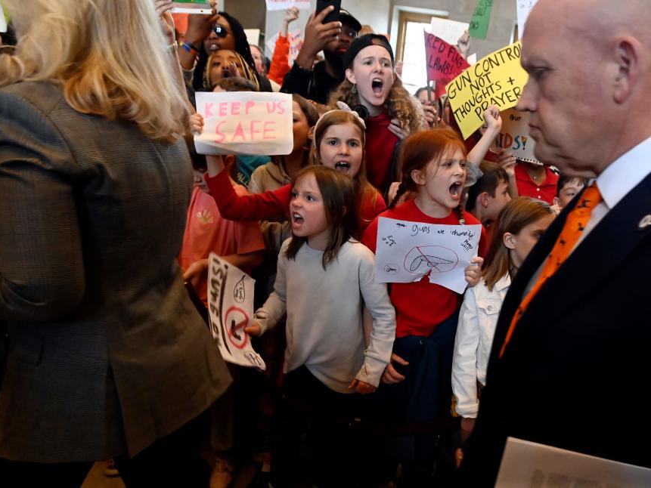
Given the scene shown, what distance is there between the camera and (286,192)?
7.57 feet

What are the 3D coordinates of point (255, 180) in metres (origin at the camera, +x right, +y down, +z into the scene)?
(-0.34, -0.31, 2.56)

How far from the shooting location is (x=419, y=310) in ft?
6.62

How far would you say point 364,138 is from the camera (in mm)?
2378

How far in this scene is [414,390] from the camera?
6.59 feet

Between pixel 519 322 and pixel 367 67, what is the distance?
215 cm

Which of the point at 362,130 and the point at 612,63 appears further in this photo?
the point at 362,130

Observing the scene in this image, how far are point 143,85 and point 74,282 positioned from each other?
43cm

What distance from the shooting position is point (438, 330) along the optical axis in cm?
202

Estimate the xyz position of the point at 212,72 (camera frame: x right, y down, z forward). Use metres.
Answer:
(-0.60, -0.91, 2.86)

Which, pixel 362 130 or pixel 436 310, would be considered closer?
pixel 436 310

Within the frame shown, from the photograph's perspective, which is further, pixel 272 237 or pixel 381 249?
pixel 272 237

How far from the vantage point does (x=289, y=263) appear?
6.75 feet

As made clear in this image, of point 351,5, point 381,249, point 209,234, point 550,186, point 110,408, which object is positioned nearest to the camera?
point 110,408

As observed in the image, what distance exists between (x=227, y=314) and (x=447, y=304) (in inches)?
32.9

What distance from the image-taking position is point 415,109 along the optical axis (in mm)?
2745

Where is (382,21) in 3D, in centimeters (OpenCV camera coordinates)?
(100, -391, 937)

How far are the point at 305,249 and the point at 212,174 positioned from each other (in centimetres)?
46

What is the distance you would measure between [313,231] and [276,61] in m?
2.48

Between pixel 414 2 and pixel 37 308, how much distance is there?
984cm

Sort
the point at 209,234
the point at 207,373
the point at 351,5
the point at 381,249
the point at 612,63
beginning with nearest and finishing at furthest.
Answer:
the point at 612,63, the point at 207,373, the point at 381,249, the point at 209,234, the point at 351,5

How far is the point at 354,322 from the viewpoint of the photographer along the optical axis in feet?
6.57

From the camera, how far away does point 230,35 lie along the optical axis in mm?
3388
